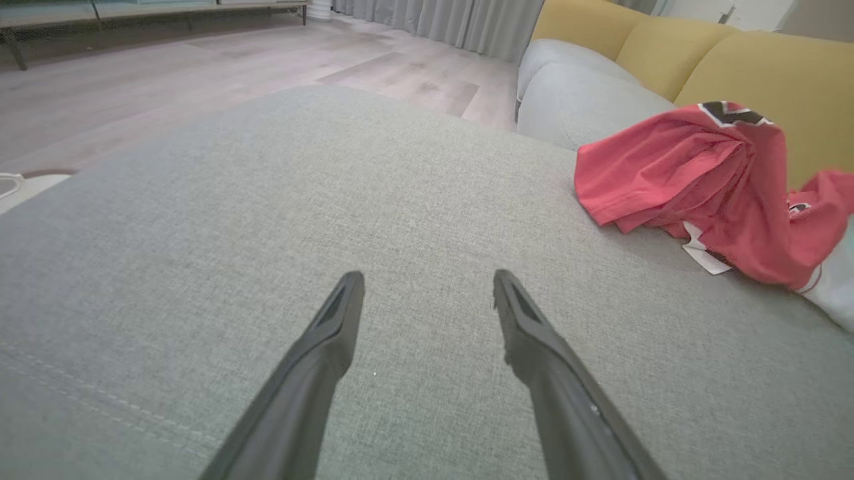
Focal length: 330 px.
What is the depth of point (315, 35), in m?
2.300
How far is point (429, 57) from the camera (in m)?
2.551
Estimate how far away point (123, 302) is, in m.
0.165
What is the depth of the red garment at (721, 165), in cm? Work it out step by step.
Actual size ≈ 9.8 cm
Opposite edges: (700, 228), (742, 107)
Apparent size = √((742 − 700)² + (228 − 107)²) = 128 px
Distance from the camera = focal length × actual size / apparent size = 330 × 9.8 / 128 = 25.3 cm
